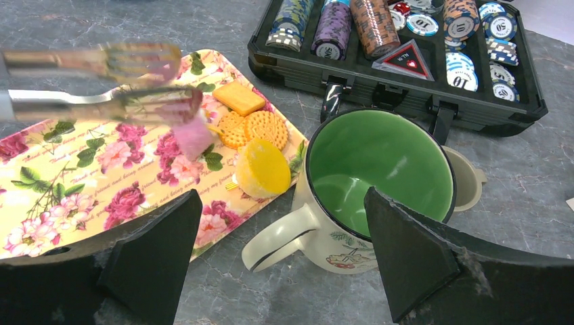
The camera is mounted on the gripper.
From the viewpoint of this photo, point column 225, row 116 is 31.8 cm away.
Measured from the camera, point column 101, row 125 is 31.4 cm away.
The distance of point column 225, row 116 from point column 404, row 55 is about 21.7 cm.
